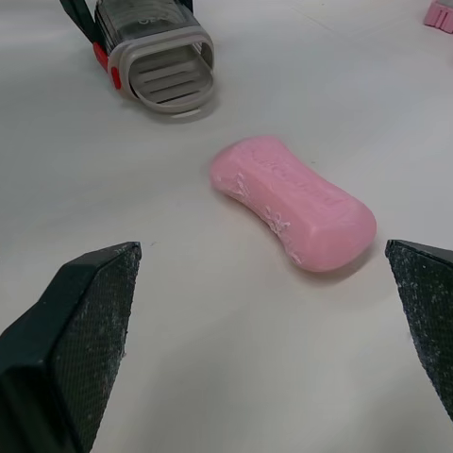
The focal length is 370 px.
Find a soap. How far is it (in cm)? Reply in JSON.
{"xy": [295, 204], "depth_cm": 16.3}
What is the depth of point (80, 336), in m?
0.064
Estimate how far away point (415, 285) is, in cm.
8.8
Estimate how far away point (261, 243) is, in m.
0.182
